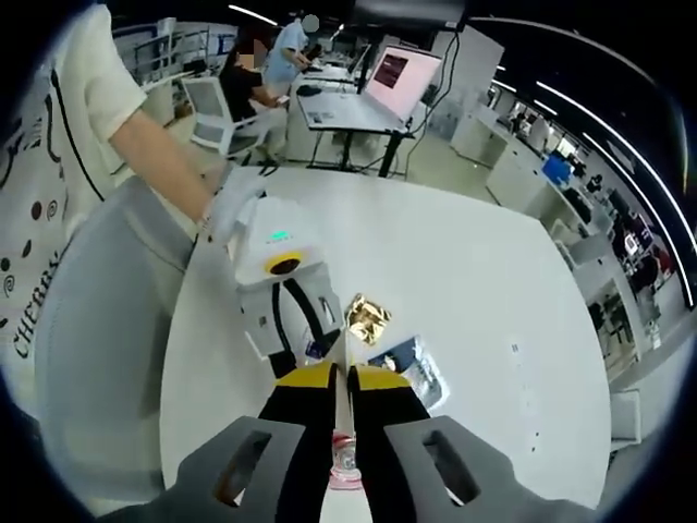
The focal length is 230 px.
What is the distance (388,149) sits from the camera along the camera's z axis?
0.743 meters

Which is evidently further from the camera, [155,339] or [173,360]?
[155,339]

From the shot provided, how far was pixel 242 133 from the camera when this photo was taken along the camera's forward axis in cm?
121.0

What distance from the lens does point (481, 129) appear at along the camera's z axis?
8.128 feet

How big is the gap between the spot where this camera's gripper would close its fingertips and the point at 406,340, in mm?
223

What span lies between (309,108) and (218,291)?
1.757 feet

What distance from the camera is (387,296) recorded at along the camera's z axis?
36.7 cm

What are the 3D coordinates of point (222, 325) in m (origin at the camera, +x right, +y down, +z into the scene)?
(-0.171, 0.088, 0.283)

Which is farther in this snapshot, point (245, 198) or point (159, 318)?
point (159, 318)

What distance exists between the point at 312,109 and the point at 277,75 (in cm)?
142.9

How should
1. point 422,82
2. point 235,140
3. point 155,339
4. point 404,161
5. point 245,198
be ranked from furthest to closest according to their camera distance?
point 404,161 → point 235,140 → point 422,82 → point 155,339 → point 245,198

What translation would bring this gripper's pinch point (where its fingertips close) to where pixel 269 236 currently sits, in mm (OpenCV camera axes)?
(-62, -72, 21)

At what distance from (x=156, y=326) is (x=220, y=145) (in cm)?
131.3

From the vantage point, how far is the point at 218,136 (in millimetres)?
1143

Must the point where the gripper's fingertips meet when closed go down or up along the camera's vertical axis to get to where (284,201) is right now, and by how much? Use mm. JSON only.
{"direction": "up", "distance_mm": 103}

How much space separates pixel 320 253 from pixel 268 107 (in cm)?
163.6

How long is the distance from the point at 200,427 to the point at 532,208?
2.749 m

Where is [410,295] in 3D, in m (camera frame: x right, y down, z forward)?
(0.110, 0.056, 0.376)

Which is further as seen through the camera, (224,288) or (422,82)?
(422,82)

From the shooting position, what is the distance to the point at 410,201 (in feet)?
1.811

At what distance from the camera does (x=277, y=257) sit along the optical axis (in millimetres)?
153

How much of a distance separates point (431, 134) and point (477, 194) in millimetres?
1701

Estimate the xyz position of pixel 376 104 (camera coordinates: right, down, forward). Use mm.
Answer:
(101, -508, 610)

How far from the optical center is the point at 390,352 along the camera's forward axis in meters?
0.305

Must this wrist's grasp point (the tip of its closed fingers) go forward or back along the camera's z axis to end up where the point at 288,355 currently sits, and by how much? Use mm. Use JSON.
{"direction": "forward", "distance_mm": 55}

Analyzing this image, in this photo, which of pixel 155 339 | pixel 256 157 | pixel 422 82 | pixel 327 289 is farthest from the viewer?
pixel 256 157

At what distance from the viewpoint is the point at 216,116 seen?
3.498ft
